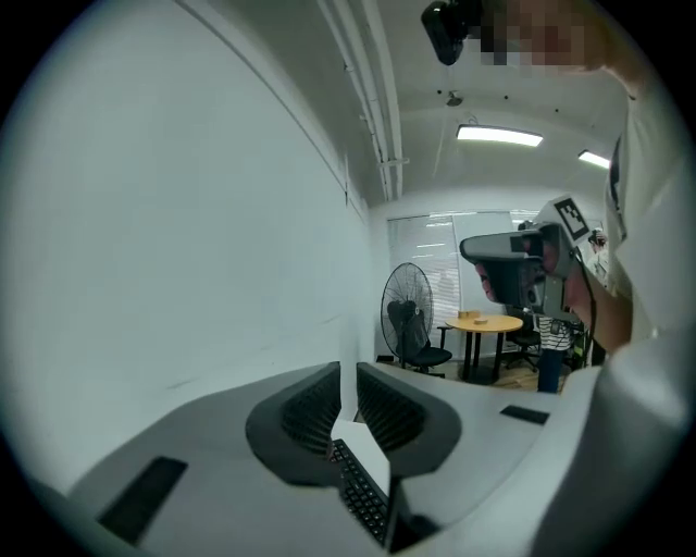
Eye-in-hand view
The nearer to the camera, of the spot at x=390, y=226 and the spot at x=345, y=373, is the spot at x=345, y=373.
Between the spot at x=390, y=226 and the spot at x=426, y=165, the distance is 4.3 feet.
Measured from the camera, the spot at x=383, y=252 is 8.4 feet away.
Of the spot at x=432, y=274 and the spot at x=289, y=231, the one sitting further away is the spot at x=432, y=274.
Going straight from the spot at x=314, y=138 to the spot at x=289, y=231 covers 2.4 feet.
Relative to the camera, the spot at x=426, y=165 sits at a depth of 7.7 feet.
